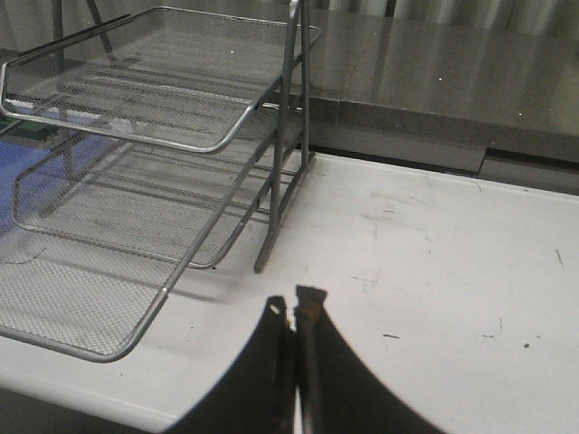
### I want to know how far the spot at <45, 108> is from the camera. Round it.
around 0.44 metres

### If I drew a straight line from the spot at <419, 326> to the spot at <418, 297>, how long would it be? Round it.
around 0.04 metres

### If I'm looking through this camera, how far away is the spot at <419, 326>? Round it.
around 0.44 metres

